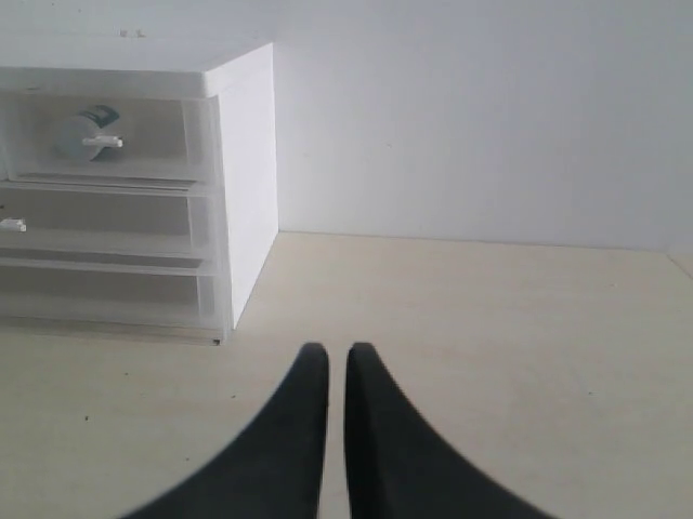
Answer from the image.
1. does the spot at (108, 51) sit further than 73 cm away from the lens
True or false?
False
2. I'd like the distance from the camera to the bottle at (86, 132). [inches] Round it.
17 in
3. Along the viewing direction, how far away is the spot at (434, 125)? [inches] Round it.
26 in
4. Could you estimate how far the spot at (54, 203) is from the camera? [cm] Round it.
46 cm
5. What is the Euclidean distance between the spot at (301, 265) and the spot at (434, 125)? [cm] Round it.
23 cm
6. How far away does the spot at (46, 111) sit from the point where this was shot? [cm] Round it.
42 cm
